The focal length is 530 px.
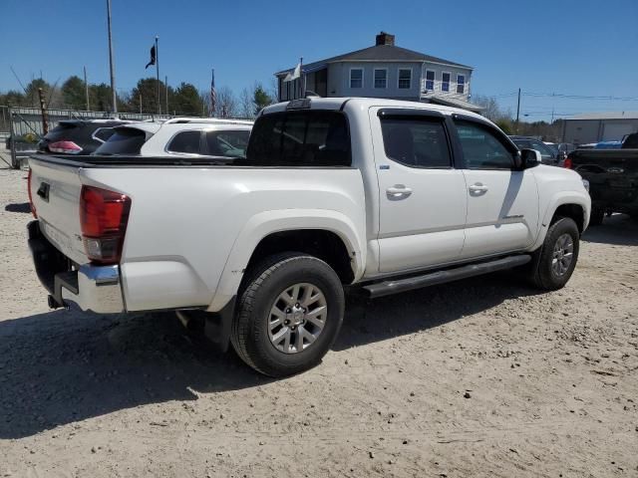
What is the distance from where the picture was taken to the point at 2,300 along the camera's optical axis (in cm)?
515

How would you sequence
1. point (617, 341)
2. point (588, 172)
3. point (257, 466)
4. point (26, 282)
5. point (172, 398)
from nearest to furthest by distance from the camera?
point (257, 466)
point (172, 398)
point (617, 341)
point (26, 282)
point (588, 172)

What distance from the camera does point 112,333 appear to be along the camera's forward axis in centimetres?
440

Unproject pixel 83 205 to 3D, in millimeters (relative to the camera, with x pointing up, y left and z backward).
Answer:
(183, 1293, -2889)

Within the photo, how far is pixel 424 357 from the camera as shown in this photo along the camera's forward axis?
419cm

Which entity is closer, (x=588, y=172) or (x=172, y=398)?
(x=172, y=398)

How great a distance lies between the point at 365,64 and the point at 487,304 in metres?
37.5

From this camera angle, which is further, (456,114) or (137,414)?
(456,114)

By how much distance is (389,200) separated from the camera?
4031 mm

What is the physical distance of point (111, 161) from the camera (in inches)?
151

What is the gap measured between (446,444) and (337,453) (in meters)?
0.63

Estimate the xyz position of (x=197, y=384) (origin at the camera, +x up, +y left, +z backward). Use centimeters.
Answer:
(-101, 84, -365)

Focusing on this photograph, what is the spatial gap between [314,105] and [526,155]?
7.42 feet

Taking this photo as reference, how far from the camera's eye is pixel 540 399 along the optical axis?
3541 mm

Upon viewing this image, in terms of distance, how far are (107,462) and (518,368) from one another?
2.91m

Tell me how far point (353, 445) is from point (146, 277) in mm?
1516

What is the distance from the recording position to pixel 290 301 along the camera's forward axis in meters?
3.63

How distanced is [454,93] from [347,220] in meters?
43.1

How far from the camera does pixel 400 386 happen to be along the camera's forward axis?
12.1 feet

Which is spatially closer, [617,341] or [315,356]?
[315,356]

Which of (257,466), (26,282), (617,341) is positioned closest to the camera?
(257,466)

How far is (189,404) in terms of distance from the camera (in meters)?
3.41

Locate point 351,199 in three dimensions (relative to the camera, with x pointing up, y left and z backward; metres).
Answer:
(0.29, -0.23, -3.82)
